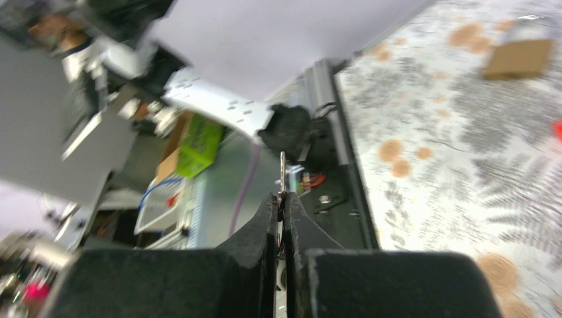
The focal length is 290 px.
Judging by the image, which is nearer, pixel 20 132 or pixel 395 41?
pixel 395 41

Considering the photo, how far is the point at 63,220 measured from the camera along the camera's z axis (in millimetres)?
2384

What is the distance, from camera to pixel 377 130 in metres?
0.492

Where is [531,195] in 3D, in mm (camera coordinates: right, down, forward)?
(265, 36, 303)

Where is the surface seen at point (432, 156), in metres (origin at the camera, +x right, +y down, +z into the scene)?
(0.209, -0.009, 0.401)

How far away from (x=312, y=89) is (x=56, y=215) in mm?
2753

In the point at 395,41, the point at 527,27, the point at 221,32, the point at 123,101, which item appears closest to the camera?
the point at 527,27

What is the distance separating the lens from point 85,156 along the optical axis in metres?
2.031

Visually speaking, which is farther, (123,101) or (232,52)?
(123,101)

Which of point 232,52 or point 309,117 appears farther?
point 232,52

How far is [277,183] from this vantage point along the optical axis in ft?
2.010

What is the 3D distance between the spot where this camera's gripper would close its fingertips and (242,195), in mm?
549

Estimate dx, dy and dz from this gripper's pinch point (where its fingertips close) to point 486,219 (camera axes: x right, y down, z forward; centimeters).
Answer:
(23.1, 4.7, 17.3)

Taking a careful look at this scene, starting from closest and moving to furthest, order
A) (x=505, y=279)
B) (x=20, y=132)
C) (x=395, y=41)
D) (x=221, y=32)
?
(x=505, y=279) < (x=395, y=41) < (x=221, y=32) < (x=20, y=132)

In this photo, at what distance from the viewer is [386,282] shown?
0.103 feet

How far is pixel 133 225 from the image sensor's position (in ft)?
8.269

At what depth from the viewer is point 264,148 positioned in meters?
0.716

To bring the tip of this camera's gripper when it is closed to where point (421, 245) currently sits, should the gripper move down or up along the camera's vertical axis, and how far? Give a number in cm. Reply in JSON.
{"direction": "down", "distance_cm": 8.7}

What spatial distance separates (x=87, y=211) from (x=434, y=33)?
2259 mm

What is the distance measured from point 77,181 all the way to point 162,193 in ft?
3.368

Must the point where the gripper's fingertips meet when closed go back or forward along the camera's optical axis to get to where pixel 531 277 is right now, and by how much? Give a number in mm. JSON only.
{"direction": "forward", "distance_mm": 126}

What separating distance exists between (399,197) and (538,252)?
160 mm

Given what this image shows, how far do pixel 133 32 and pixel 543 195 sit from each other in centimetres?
45.2

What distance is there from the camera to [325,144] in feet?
1.707

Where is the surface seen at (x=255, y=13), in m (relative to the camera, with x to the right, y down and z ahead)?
(-0.062, -0.327, 0.627)

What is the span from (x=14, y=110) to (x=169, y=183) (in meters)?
1.361

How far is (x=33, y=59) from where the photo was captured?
2001 mm
